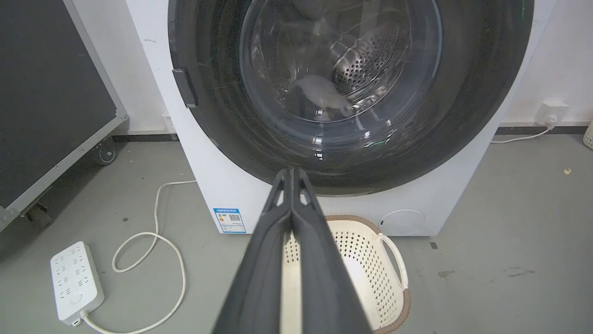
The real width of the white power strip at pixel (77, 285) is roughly 12cm.
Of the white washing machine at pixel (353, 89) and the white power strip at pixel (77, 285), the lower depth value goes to the white washing machine.
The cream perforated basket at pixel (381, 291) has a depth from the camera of 47cm.
